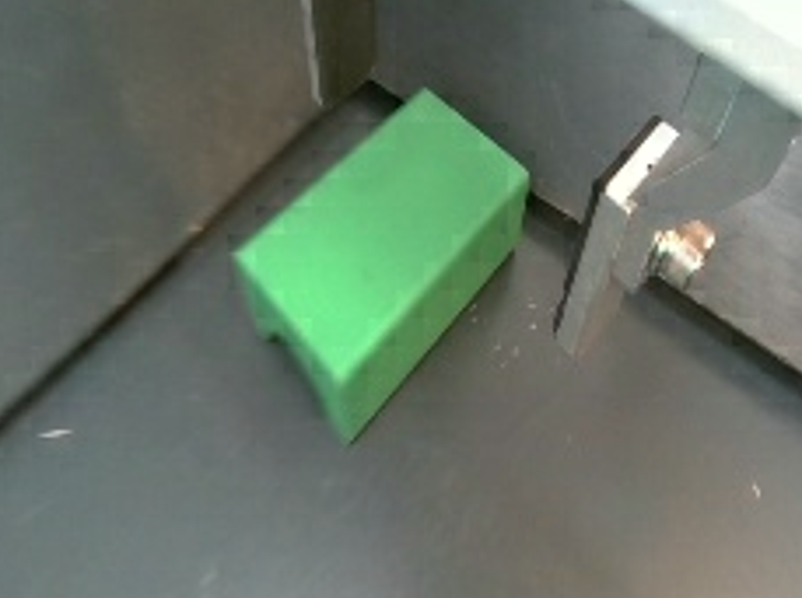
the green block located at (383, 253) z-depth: 19.6 cm
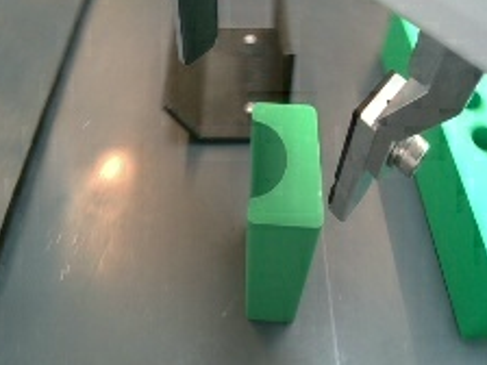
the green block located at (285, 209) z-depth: 15.9 cm
